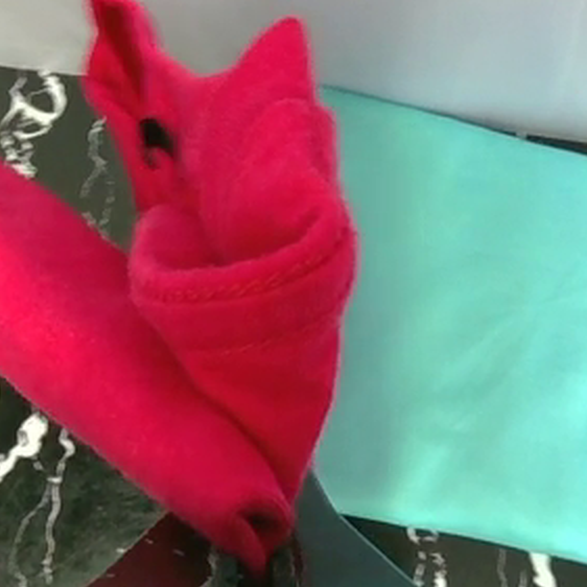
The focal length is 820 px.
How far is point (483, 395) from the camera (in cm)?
39.0
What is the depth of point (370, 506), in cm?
38.8
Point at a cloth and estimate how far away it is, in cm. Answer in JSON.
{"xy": [546, 301], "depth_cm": 39.6}
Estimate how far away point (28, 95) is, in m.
0.417
